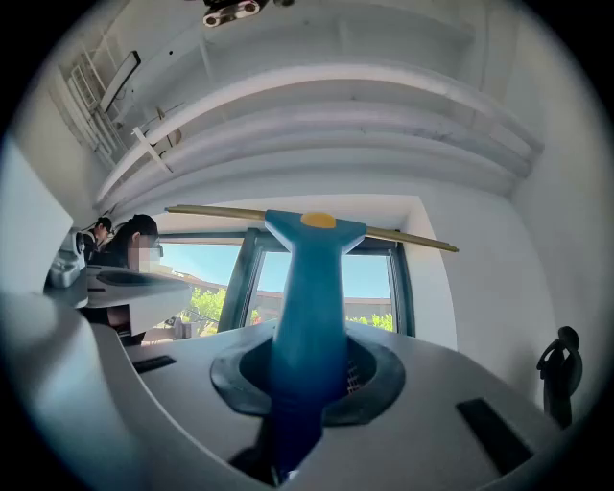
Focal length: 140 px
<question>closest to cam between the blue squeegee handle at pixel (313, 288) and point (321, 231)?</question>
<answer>the blue squeegee handle at pixel (313, 288)</answer>
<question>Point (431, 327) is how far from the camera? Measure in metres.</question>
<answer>~0.391 m</answer>
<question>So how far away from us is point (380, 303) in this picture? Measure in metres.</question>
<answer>~0.681 m</answer>
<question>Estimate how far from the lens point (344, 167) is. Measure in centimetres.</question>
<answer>~62.2 cm</answer>
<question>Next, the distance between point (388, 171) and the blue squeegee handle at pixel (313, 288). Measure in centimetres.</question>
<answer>~72.2 cm</answer>
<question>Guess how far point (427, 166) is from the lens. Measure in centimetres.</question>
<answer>~53.0 cm</answer>
